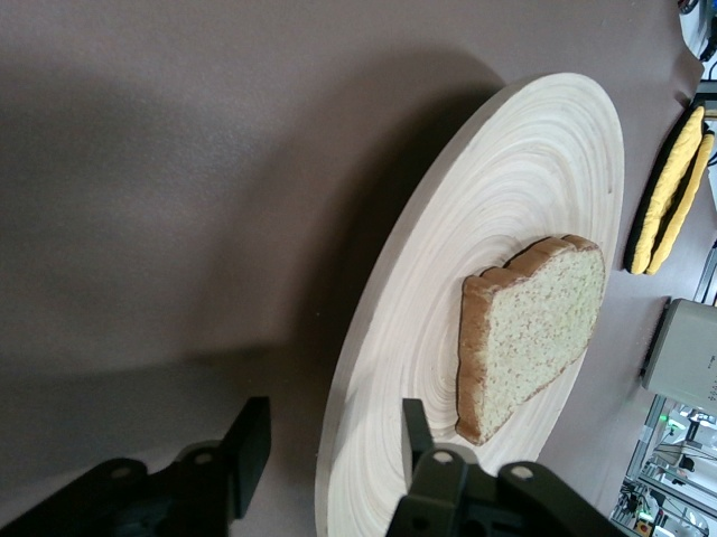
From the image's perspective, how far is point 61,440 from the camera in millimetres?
123

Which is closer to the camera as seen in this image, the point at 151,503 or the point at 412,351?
the point at 151,503

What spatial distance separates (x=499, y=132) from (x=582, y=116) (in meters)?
0.081

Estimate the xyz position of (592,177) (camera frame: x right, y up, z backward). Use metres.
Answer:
(0.150, 0.063, -0.281)

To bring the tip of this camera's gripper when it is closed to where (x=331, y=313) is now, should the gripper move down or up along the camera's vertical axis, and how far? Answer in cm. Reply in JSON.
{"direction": "up", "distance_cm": 4.4}

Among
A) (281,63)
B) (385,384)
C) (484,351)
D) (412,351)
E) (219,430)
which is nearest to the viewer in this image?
(281,63)

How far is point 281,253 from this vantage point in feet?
0.533

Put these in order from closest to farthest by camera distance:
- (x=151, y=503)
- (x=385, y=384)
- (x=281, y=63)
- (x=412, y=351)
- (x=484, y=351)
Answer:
(x=151, y=503) → (x=281, y=63) → (x=385, y=384) → (x=412, y=351) → (x=484, y=351)

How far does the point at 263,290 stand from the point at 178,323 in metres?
0.033

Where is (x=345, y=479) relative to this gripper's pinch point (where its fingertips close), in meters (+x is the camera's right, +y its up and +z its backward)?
(0.004, -0.018, -0.003)

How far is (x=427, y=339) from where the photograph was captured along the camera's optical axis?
230mm

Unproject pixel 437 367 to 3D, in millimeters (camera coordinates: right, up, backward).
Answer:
(43, -54, -250)

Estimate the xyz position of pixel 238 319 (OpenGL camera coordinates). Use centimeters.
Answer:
(-4.5, -1.7, -15.6)

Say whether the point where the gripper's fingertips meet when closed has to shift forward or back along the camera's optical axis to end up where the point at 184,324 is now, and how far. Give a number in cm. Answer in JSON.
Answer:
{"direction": "back", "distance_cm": 2.3}

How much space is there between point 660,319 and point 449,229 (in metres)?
1.128

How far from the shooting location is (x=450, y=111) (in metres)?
0.214

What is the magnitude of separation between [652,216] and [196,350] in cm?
61.3

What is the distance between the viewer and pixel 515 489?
3.99 inches

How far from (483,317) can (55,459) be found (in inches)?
7.70

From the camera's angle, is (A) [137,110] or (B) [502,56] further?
(B) [502,56]

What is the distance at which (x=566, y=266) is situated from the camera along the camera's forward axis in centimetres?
28.6

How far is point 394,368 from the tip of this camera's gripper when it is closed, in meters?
0.049

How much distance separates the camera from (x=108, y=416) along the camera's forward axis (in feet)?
0.431

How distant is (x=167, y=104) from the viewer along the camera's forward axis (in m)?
0.120

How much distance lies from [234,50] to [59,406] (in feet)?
0.375

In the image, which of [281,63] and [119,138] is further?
[281,63]

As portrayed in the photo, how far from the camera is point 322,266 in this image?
179 mm
